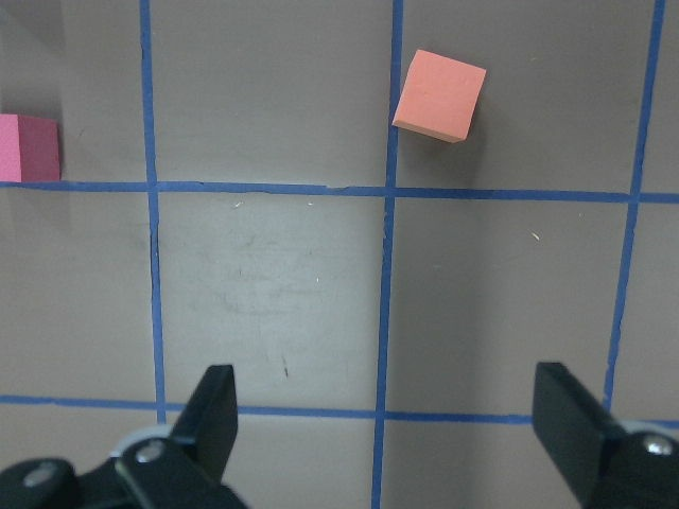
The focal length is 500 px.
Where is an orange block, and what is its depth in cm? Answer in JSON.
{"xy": [439, 95], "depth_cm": 41.8}
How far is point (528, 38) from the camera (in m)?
0.463
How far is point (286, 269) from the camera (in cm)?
51.1
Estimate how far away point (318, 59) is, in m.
0.472
